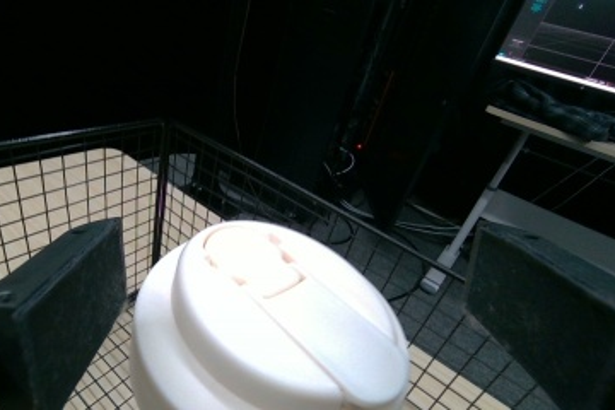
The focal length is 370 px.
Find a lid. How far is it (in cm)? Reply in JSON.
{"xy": [289, 328], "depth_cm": 9.8}
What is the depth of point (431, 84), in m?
1.38
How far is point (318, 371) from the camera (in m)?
0.09
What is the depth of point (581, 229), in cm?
145.0
